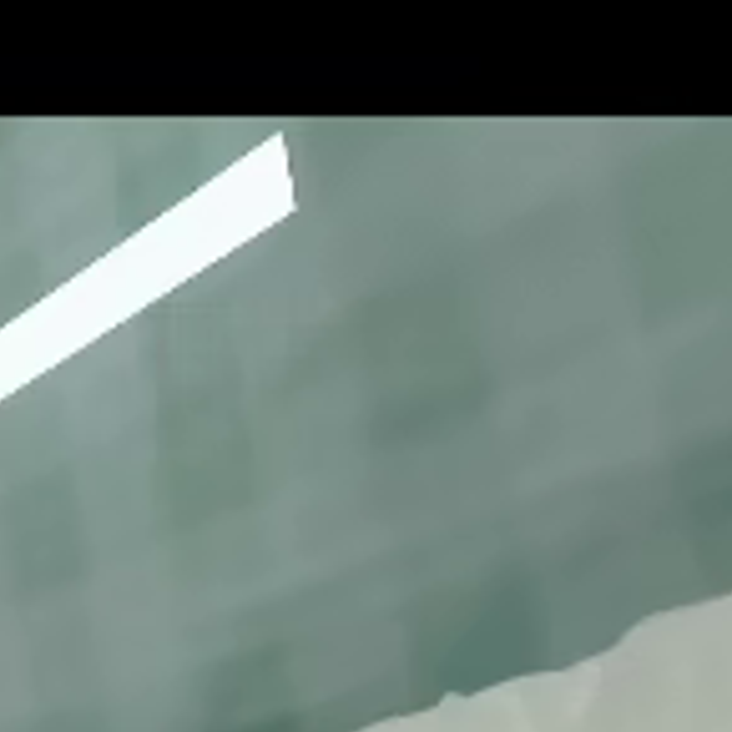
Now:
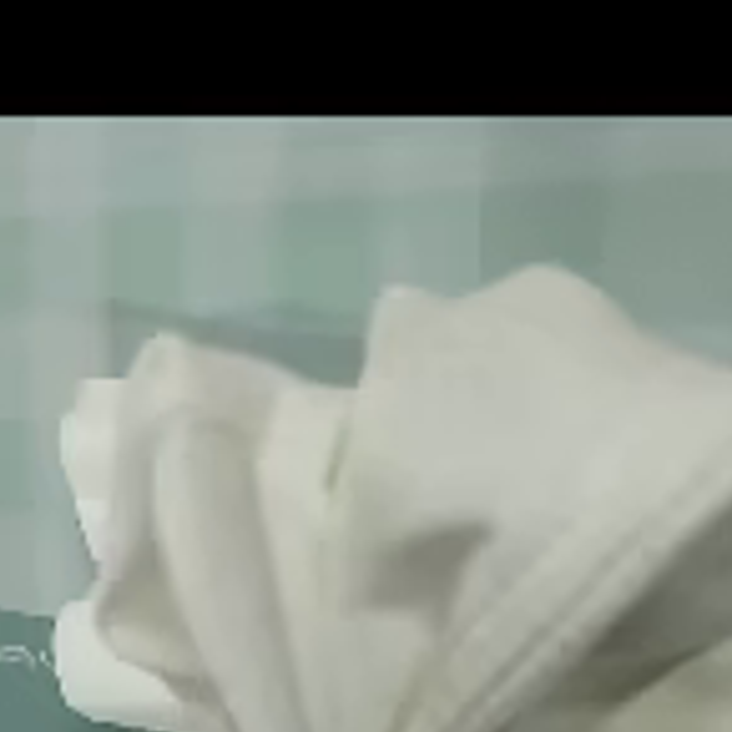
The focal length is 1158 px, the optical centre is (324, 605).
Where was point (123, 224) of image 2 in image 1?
out of view
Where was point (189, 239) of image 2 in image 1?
out of view
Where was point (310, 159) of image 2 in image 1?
out of view
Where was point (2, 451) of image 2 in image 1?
out of view
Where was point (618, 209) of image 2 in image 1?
out of view
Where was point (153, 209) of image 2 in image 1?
out of view
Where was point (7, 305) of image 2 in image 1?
out of view
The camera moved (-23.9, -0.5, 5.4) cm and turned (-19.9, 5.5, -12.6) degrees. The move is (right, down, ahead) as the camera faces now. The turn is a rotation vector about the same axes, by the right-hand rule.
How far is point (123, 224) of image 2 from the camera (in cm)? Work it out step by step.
In image 1: out of view, so can't triangulate
Estimated depth ≈ 44.1 cm
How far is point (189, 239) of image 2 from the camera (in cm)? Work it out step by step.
In image 1: out of view, so can't triangulate
Estimated depth ≈ 42.4 cm
